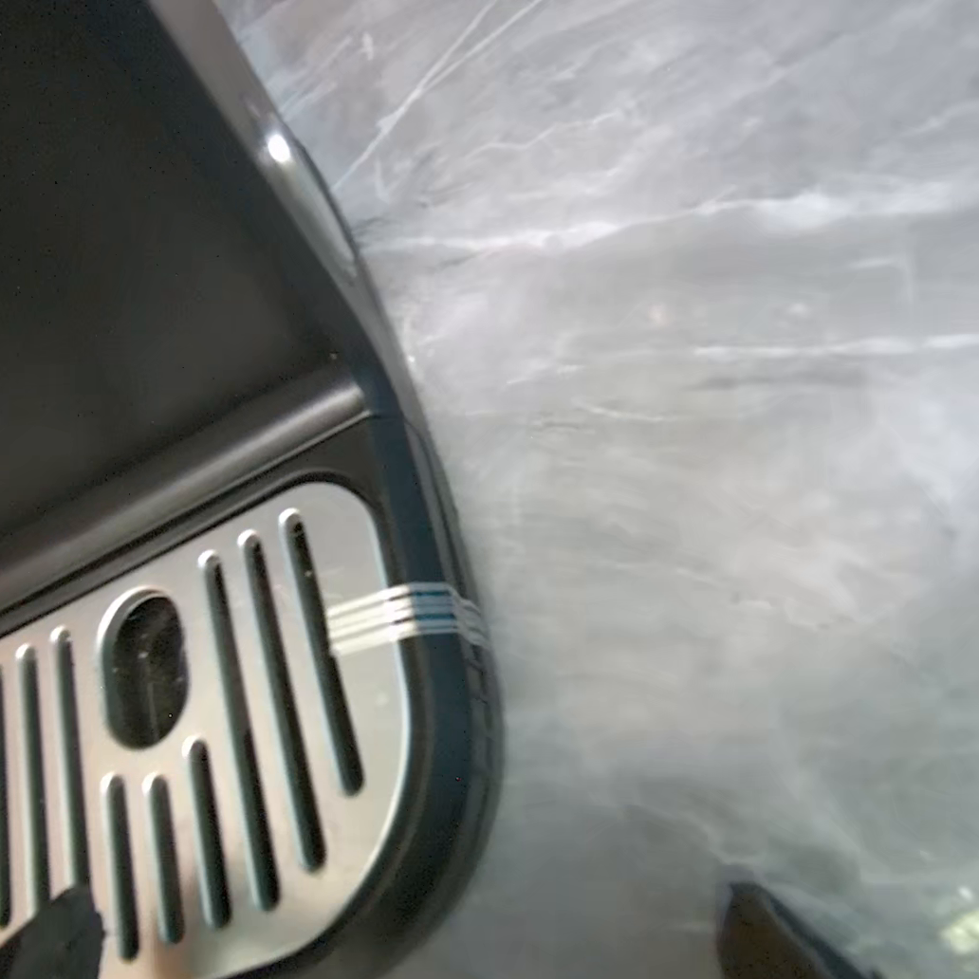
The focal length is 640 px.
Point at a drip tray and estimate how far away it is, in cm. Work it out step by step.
Location: (178, 737)
Edges: (118, 578), (307, 944)
Span in the image = √((307 - 118)² + (944 - 578)²) = 412 px
Real span ≈ 7.2 cm
Depth = focal length · real span / span in the image = 640 · 7.2 / 412 = 11.2 cm
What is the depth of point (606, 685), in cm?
11.3
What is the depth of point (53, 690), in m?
0.12
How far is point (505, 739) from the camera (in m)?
0.12
